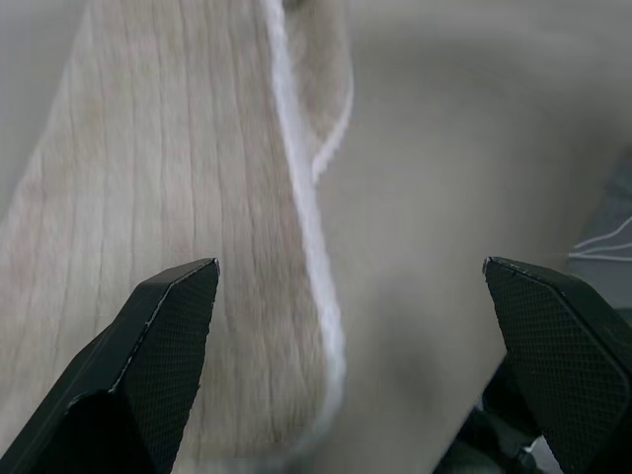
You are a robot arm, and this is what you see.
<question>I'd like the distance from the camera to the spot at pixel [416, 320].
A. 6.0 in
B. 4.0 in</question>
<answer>A. 6.0 in</answer>
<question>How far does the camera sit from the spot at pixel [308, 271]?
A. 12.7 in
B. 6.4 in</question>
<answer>B. 6.4 in</answer>
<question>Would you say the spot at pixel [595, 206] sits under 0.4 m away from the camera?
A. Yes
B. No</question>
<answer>A. Yes</answer>
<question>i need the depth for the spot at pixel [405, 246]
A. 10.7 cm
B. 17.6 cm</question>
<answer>B. 17.6 cm</answer>
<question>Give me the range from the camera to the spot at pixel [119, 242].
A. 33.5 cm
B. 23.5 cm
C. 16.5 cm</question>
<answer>C. 16.5 cm</answer>
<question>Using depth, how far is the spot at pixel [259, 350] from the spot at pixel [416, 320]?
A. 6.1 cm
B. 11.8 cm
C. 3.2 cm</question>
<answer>A. 6.1 cm</answer>
